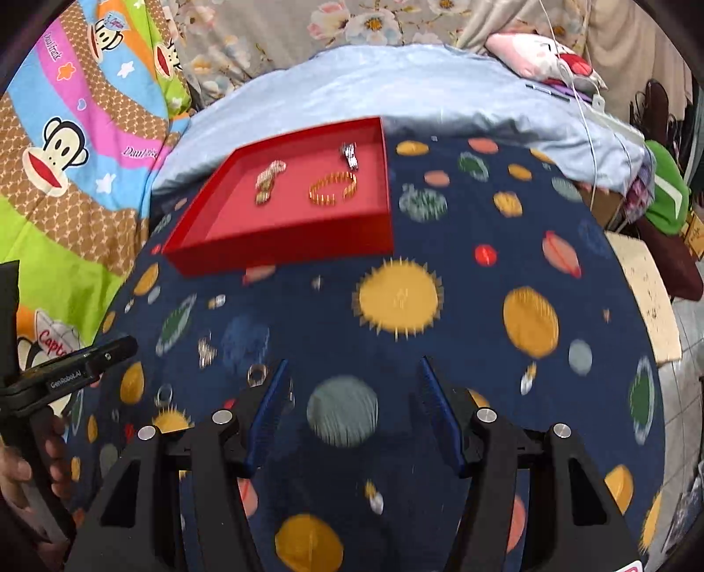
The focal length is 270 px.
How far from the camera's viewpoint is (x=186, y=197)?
42.6cm

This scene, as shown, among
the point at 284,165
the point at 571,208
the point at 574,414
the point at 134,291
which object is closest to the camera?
the point at 574,414

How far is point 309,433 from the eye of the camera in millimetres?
165

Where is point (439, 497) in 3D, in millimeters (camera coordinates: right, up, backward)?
(52, -121, -125)

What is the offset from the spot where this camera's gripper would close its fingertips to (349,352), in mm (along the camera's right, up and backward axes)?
(-4, -3, -63)

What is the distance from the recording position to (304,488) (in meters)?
0.143

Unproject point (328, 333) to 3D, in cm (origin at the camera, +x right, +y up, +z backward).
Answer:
(-1.9, -2.8, -20.4)

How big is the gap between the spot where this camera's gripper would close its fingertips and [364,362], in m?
0.058

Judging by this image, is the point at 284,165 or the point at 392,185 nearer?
the point at 392,185

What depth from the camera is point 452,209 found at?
0.841ft

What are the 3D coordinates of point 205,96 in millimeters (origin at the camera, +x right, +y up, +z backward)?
(-666, 901, -845)

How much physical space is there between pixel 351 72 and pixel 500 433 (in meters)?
0.926

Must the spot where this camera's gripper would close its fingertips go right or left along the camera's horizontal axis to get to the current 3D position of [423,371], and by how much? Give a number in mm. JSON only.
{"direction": "right", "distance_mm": 28}

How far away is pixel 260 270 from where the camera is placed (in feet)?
0.837

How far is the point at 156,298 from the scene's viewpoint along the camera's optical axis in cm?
27.2

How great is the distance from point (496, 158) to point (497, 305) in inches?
9.76

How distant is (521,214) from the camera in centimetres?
23.8

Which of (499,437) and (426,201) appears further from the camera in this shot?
(426,201)

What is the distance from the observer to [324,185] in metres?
0.322

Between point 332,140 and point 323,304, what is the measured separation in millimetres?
279

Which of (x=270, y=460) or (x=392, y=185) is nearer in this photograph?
(x=270, y=460)

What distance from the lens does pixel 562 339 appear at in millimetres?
161

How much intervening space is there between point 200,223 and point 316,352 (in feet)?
0.785

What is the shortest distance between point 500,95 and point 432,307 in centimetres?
54.0

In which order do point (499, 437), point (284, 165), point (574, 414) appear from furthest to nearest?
point (284, 165) > point (574, 414) > point (499, 437)

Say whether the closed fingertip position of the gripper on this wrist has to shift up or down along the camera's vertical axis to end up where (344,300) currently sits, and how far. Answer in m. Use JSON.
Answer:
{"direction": "up", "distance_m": 0.033}
